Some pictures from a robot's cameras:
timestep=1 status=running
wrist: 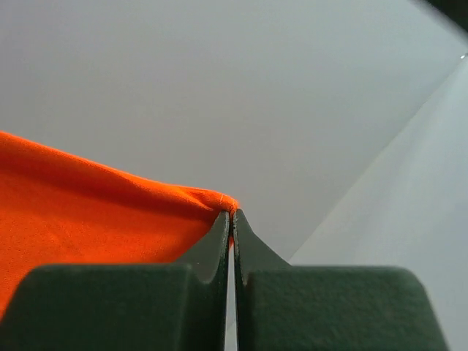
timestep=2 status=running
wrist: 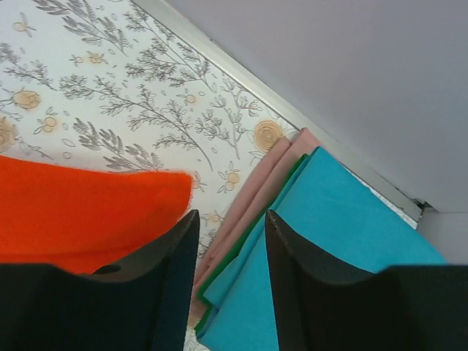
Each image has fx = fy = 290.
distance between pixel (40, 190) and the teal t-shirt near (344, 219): 25 cm
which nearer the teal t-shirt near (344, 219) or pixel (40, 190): Pixel (40, 190)
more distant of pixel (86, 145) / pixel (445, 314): Pixel (86, 145)
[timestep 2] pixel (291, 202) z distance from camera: 25 cm
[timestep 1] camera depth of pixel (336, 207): 66 cm
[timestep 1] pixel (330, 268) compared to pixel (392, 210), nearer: Pixel (330, 268)
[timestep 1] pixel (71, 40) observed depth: 56 cm
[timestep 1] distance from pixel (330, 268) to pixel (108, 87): 64 cm
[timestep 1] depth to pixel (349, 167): 64 cm
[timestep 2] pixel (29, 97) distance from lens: 25 cm
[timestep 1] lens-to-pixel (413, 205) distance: 61 cm
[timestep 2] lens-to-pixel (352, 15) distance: 21 cm
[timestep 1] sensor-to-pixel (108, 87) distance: 58 cm
